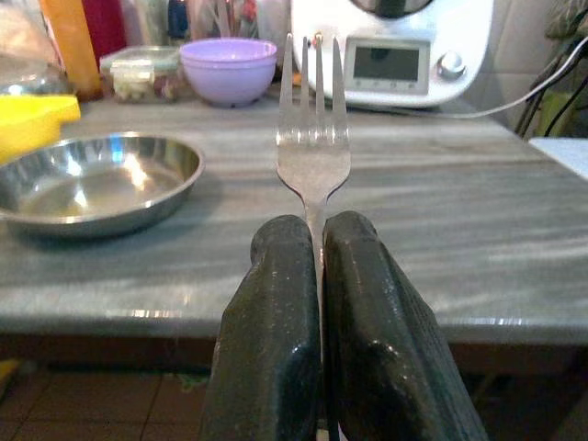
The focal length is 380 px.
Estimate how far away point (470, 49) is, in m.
0.523
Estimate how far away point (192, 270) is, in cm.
24.0
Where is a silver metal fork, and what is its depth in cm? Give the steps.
Location: (313, 144)
Endpoints: (281, 178), (345, 178)
Size in pixels = 345 - 281 = 64 px
Real size ≈ 2.2 cm
Depth = focal length · real size / size in pixels = 380 · 2.2 / 64 = 13.1 cm
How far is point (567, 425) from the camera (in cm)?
30.2
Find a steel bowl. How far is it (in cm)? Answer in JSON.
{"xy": [113, 184], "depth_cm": 32.2}
